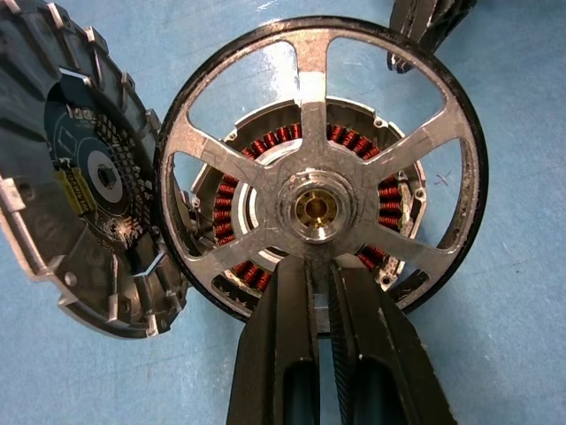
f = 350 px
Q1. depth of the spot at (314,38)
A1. About 0.077m

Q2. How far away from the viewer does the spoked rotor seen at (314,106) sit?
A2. About 0.082m

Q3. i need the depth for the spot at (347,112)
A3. About 0.138m

